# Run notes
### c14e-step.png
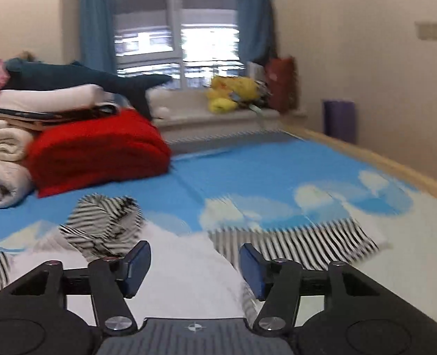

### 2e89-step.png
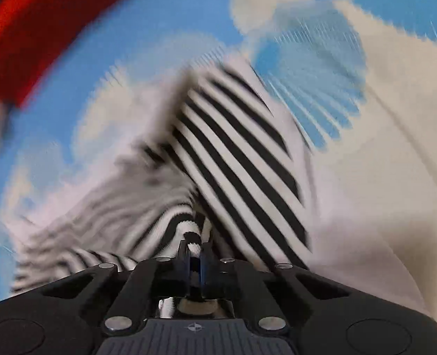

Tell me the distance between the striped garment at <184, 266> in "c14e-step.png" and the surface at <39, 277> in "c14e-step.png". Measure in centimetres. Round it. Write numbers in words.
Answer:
Forty-six centimetres.
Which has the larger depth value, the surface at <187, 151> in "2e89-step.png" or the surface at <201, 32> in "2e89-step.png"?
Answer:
The surface at <201, 32> in "2e89-step.png".
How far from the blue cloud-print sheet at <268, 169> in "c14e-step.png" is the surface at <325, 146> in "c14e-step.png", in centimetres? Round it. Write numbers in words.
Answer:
Forty-four centimetres.
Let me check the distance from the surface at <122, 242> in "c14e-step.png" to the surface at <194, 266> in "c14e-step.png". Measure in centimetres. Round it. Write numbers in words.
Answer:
Twenty centimetres.
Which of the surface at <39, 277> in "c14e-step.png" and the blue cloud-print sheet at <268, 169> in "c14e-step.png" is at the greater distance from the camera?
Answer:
The blue cloud-print sheet at <268, 169> in "c14e-step.png".
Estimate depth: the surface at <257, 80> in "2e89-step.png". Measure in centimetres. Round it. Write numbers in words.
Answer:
Twenty-three centimetres.
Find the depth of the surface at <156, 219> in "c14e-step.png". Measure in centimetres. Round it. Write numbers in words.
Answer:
Seventy-one centimetres.
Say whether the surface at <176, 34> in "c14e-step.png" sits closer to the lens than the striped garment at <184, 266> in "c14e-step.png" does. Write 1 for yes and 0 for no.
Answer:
0
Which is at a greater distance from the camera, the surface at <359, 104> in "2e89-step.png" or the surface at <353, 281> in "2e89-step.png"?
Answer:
The surface at <359, 104> in "2e89-step.png".
